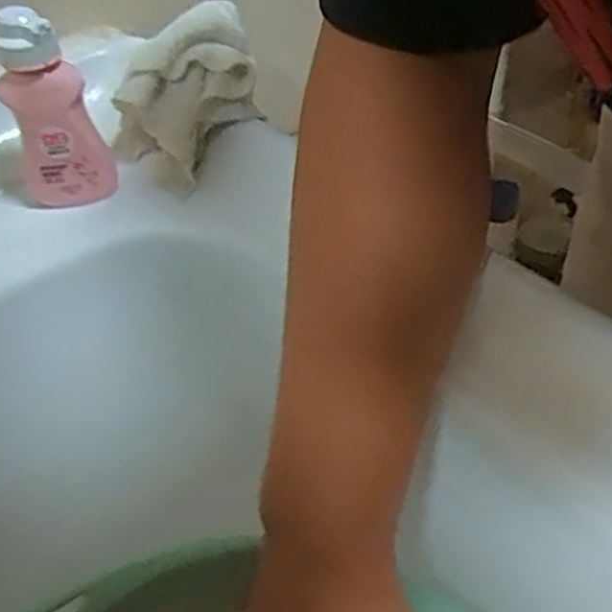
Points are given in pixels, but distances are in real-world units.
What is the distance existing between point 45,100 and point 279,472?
0.790 feet

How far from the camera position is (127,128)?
45.5cm

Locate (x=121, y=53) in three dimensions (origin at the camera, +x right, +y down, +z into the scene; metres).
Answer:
(-0.124, -0.170, 0.478)

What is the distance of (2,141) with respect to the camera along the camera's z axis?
1.449ft

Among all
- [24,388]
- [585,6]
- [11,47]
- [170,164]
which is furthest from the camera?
[170,164]

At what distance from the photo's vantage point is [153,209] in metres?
0.438

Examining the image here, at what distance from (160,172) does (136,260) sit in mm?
61

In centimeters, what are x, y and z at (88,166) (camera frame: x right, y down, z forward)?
(-12.7, -8.1, 41.3)

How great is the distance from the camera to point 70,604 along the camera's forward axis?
0.916ft

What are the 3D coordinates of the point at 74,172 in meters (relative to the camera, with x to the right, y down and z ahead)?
(-0.135, -0.078, 0.412)

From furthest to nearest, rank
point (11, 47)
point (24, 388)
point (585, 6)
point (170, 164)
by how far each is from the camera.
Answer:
1. point (170, 164)
2. point (24, 388)
3. point (11, 47)
4. point (585, 6)

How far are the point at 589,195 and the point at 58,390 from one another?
41.0cm

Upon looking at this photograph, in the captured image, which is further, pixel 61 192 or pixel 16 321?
pixel 61 192

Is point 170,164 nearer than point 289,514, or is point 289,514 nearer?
point 289,514

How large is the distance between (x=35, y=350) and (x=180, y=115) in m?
0.162

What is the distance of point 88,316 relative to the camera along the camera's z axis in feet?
1.361

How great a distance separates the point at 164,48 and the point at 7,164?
119 mm

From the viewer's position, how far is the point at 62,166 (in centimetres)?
40.8

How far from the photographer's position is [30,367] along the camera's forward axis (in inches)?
15.58

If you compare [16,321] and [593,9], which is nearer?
[593,9]

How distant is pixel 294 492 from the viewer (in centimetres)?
27.8

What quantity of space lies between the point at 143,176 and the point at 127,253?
5.8 centimetres

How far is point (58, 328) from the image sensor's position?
0.401m
